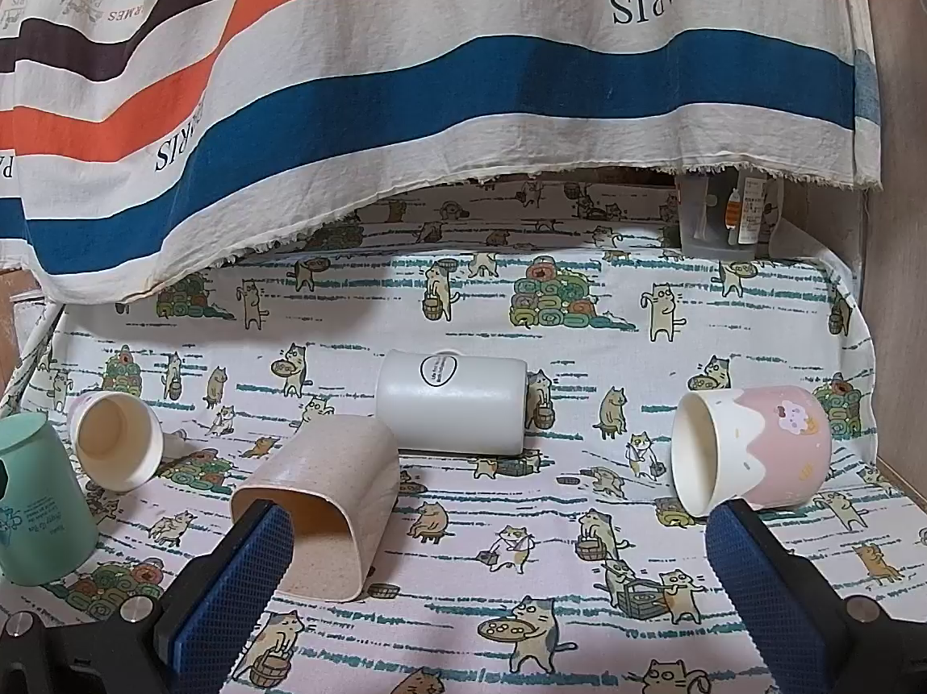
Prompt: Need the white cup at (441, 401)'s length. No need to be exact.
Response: 0.11m.

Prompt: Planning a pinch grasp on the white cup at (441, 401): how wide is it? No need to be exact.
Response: 0.08m.

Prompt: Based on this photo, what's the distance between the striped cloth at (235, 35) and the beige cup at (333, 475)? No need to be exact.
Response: 0.36m.

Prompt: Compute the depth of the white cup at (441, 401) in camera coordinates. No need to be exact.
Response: 0.36m.

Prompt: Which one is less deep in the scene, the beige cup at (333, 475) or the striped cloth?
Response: The beige cup.

